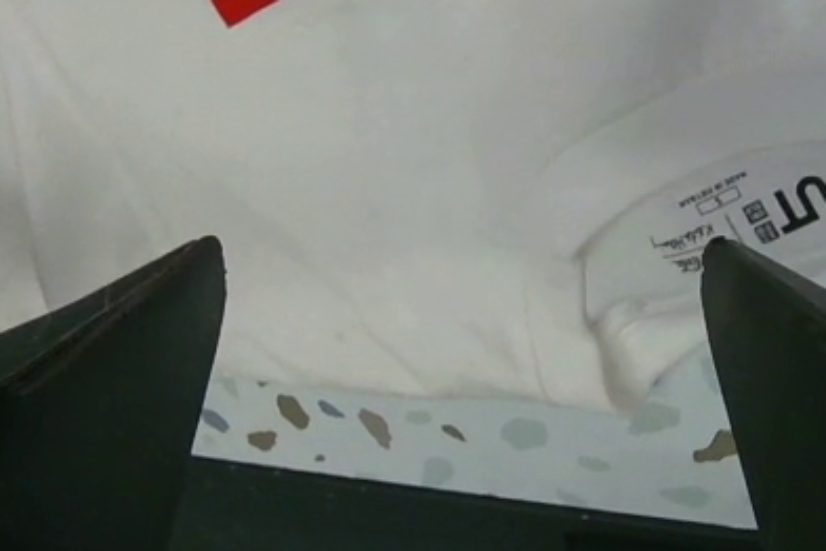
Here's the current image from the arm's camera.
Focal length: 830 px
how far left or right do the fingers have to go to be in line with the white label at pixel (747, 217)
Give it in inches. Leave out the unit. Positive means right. 3.2
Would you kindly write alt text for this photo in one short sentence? A white garment with a printed neck label lies on a pale, speckled surface below a robot gripper.
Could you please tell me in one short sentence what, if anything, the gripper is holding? The gripper does not appear to be holding anything, as its jaws are wide open over the fabric.
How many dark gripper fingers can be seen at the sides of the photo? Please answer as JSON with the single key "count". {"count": 2}
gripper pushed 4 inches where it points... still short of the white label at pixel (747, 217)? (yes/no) No
